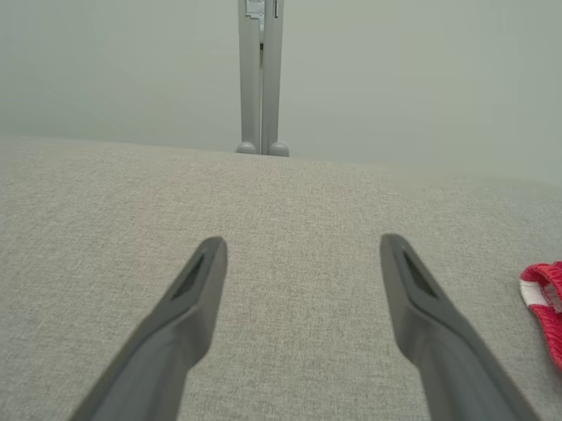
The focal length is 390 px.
[request] Using depth, how far is point 9,66 from point 271,322? Measure in cm. Answer in a sentence.
[reply] The direct distance between point 9,66 and point 271,322 works out to 65.7 centimetres.
[request] How far back from the lens is point 556,329? Measure in cm. Answer in a sentence.
[reply] As far as I can tell, point 556,329 is 22.8 centimetres from the camera.
[request] From the camera's point of view, which is nearer: point 439,316 or point 395,44? Answer in a sentence.
[reply] Between point 439,316 and point 395,44, the one closer to the camera is point 439,316.
[request] Is point 9,66 less than 100 centimetres from the camera?
[reply] Yes.
[request] Distance of point 324,42 from camera < 32 centimetres?
[reply] No.
